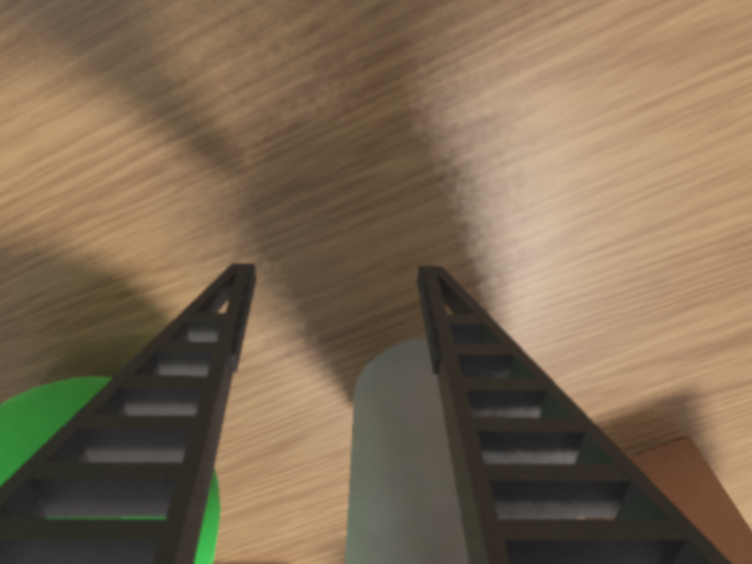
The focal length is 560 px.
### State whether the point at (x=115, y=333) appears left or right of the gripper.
Left

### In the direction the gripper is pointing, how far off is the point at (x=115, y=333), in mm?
About 21mm

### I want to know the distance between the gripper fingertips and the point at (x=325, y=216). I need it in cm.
About 2.4cm

